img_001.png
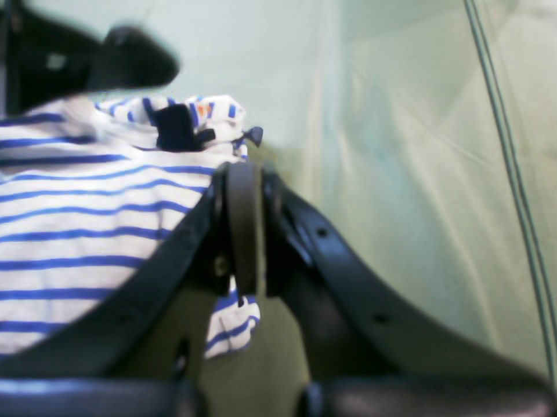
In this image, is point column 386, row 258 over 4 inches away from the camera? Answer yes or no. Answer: yes
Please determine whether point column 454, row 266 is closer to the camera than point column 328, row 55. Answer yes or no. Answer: yes
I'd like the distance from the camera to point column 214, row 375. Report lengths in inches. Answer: Approximately 7.5 inches.
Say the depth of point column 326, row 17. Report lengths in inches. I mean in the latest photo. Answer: 14.3 inches.
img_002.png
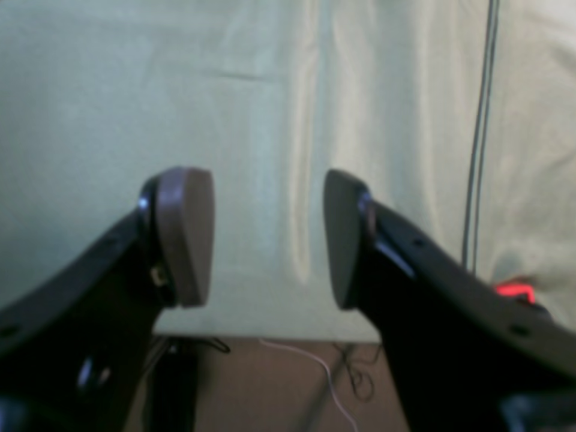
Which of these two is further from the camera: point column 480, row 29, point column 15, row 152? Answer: That would be point column 480, row 29.
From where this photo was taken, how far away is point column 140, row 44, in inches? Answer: Around 8.5 inches.
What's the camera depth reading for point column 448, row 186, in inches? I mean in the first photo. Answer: It's 9.3 inches away.
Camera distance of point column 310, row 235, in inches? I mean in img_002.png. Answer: Somewhere near 8.9 inches.
